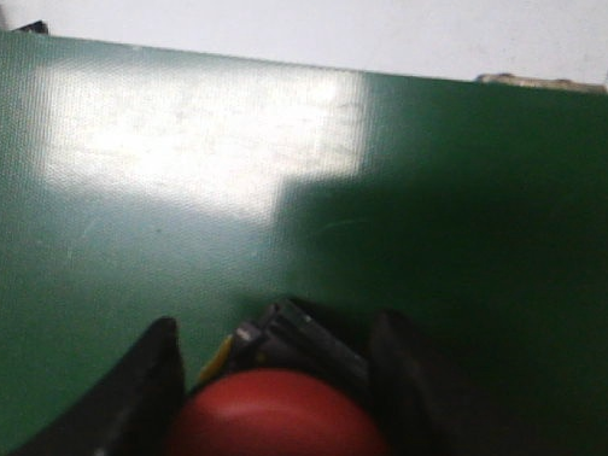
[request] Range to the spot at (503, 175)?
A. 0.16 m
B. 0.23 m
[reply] A
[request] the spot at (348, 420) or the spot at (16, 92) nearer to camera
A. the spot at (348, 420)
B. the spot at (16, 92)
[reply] A
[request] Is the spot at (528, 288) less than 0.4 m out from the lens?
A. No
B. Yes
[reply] B
